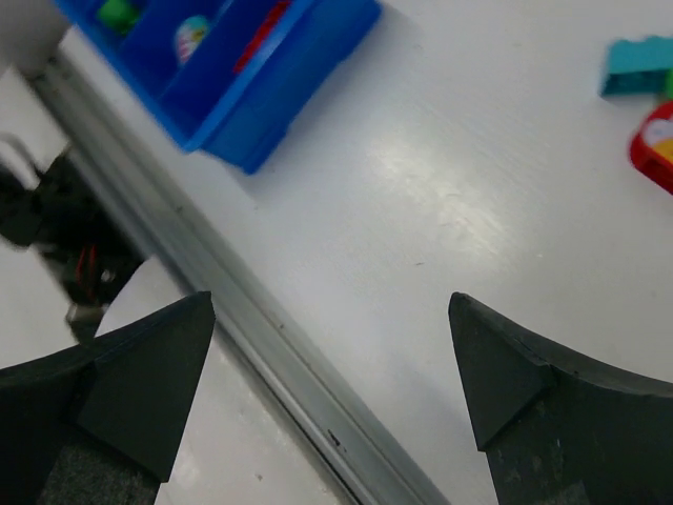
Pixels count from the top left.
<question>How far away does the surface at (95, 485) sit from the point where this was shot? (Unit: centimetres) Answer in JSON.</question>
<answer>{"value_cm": 8.2}</answer>
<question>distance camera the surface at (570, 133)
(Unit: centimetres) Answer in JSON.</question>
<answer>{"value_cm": 28.3}</answer>
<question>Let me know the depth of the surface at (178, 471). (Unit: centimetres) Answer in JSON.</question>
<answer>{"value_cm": 38.1}</answer>
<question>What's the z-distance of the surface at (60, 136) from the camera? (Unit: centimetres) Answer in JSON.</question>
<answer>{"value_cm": 50.6}</answer>
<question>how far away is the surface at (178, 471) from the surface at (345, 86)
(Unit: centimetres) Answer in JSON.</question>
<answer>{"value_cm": 38.3}</answer>
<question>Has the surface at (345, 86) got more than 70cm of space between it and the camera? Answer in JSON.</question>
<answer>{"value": false}</answer>
